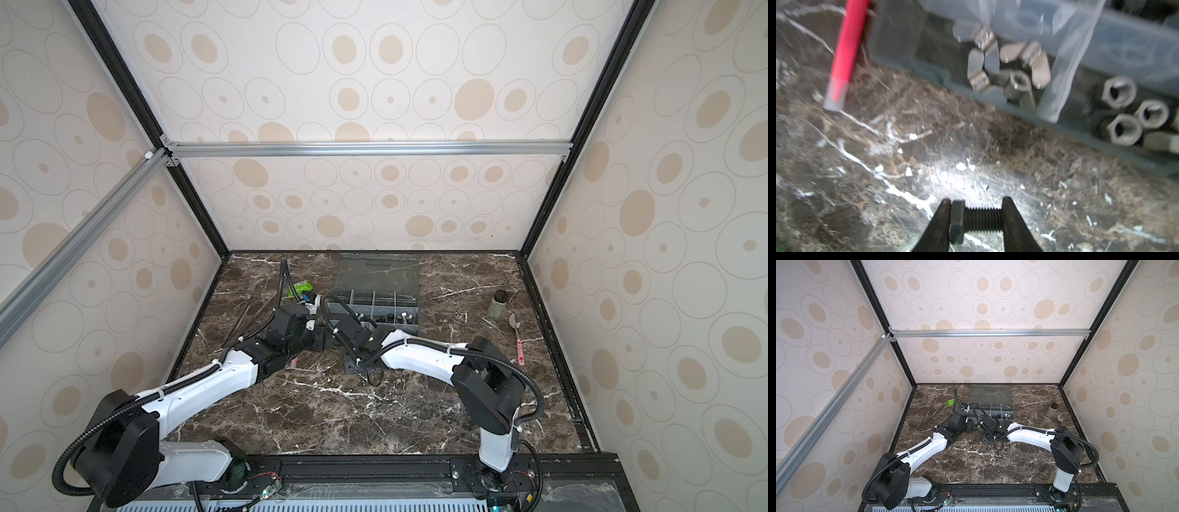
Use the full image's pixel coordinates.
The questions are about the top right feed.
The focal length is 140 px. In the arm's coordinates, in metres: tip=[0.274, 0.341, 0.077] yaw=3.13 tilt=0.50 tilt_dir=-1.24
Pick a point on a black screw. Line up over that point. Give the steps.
Black screw: at (981, 218)
Spot straight below the gripper: (976, 205)
Error right in the picture ≈ 0.004 m
Error up in the picture ≈ -0.005 m
Picture right, in the arm's axes = (cos(yaw), sin(yaw)) = (cos(3.13), sin(3.13)) = (-1.000, 0.012)
Picture up, in the arm's axes = (-sin(yaw), cos(yaw)) = (-0.012, -1.000)
Move = error right · picture right + error up · picture up = 0.004 · (-1.000, 0.012) + (-0.005) · (-0.012, -1.000) = (-0.004, 0.005) m
Goal = tip + move = (0.274, 0.341) + (-0.004, 0.005) = (0.270, 0.346) m
Length of the move = √((-0.004)² + 0.005²) = 0.006 m
Lined up already (within 0.02 m)? 0.006 < 0.02, so yes
